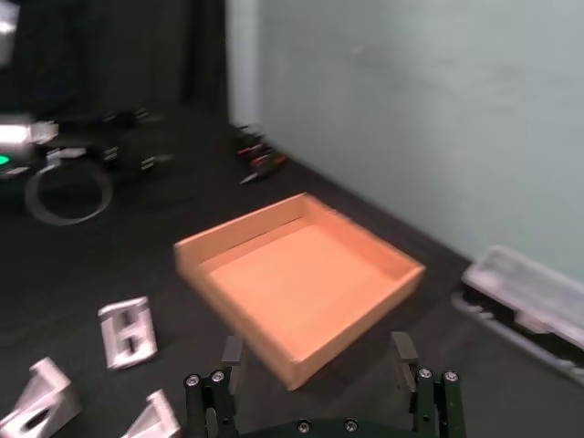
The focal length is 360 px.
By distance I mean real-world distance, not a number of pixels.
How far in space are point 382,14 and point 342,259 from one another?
60.2 centimetres

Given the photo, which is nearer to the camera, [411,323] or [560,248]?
[411,323]

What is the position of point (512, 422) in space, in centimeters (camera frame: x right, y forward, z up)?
(19.7, 31.7, -18.1)

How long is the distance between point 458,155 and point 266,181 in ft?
1.365

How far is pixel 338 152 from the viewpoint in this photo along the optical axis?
1.009 meters

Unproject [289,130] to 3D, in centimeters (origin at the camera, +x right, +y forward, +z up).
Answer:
(-0.5, 114.0, 28.4)

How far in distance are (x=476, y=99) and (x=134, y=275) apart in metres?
0.673

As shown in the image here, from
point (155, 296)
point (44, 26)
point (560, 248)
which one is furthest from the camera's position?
point (44, 26)

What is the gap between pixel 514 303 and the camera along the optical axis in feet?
1.236

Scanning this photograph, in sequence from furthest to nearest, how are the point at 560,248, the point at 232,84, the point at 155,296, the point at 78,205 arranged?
1. the point at 232,84
2. the point at 560,248
3. the point at 78,205
4. the point at 155,296

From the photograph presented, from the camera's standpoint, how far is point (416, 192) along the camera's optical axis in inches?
33.66

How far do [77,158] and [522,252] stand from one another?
0.784 meters

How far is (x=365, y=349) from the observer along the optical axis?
1.196ft

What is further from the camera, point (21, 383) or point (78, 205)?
point (78, 205)

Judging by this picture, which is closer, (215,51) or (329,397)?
(329,397)

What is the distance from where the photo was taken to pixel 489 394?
338mm

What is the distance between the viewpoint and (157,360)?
1.073 ft

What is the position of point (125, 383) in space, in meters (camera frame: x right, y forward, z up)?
(-0.142, 0.306, -0.141)

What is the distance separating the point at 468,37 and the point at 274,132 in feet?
2.189

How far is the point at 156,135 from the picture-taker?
0.738 m

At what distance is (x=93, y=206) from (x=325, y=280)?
13.62 inches

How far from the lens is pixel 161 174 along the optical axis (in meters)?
0.608

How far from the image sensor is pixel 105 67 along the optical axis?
2.781ft
